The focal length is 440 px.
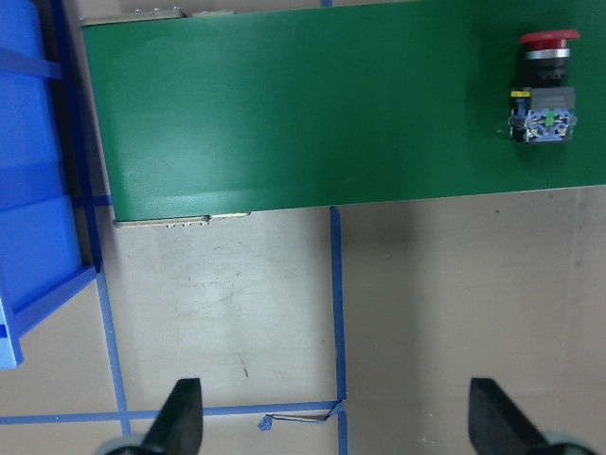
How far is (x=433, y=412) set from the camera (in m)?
0.483

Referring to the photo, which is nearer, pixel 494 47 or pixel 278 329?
pixel 494 47

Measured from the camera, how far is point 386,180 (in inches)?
14.06

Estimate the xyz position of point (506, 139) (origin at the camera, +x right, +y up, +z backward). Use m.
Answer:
(0.160, 0.072, -0.351)

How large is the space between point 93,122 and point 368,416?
41.3 cm

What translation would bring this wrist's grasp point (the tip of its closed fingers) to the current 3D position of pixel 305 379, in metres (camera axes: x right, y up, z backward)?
(-0.013, -0.104, -0.312)

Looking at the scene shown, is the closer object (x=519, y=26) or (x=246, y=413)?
(x=519, y=26)

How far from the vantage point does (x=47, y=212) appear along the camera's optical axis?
0.382m

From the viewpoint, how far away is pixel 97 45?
332mm

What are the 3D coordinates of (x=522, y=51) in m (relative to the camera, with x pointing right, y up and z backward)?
(0.167, 0.137, -0.337)

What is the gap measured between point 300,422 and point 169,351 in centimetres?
16.3

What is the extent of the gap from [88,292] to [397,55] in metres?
0.370

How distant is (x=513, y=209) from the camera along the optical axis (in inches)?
17.06

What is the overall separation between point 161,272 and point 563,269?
41.0 centimetres

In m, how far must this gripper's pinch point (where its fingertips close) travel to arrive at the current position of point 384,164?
0.229

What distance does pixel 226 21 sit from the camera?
0.330 m

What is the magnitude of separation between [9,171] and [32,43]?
12.1cm

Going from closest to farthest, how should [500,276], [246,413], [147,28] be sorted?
[147,28] → [500,276] → [246,413]

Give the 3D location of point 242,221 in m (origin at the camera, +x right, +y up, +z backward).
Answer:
(-0.062, 0.008, -0.434)

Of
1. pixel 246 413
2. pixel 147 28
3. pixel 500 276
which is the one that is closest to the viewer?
pixel 147 28

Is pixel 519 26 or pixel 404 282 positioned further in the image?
pixel 404 282

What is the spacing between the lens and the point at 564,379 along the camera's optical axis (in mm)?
475

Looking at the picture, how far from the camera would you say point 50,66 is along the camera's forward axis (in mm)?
381

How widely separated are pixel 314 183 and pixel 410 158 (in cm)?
8.0

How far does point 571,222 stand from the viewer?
43.7cm

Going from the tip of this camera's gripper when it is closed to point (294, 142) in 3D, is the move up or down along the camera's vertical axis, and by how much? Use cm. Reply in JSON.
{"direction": "up", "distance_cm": 12.7}

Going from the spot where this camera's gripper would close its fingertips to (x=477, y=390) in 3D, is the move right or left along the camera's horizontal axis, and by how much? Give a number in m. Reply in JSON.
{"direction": "right", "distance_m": 0.042}
